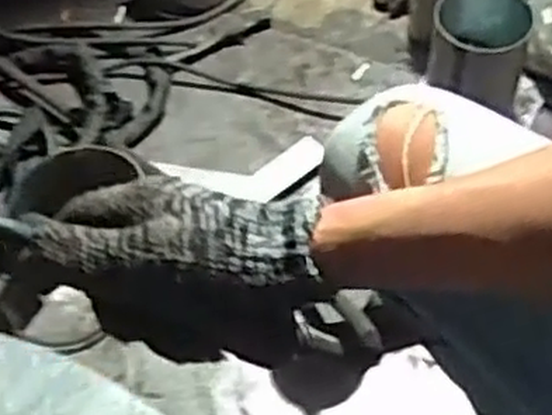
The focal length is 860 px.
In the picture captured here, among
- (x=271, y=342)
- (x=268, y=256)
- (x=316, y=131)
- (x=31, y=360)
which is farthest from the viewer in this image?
(x=316, y=131)

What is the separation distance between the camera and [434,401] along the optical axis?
2.890 ft

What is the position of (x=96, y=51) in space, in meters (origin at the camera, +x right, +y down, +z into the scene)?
(-0.250, -0.218, 1.197)

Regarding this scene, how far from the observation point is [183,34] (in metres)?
1.206

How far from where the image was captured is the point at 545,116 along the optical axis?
1076 millimetres

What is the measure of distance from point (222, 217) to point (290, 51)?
0.750 metres

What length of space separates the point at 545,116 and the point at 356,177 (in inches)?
23.96

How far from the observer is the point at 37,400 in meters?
0.309

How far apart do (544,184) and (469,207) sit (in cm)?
4.4

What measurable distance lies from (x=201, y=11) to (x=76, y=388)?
0.997 metres

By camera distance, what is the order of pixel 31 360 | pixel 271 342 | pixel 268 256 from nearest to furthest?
pixel 31 360 → pixel 268 256 → pixel 271 342

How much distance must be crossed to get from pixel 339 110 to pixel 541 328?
0.643m

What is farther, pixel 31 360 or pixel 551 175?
pixel 551 175

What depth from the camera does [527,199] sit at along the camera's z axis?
475 millimetres

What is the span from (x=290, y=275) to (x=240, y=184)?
22.97 inches

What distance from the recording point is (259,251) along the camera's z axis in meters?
0.468

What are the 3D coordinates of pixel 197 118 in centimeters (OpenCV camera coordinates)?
(-10.3, -11.7, 113.0)

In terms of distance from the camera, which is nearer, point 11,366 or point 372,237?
point 11,366

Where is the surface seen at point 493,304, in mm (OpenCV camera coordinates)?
(128, 57, 502)

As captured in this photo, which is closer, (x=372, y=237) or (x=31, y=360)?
(x=31, y=360)

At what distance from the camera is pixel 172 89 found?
1.155 meters

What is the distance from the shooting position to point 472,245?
0.478m

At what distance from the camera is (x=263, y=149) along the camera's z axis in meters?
1.102
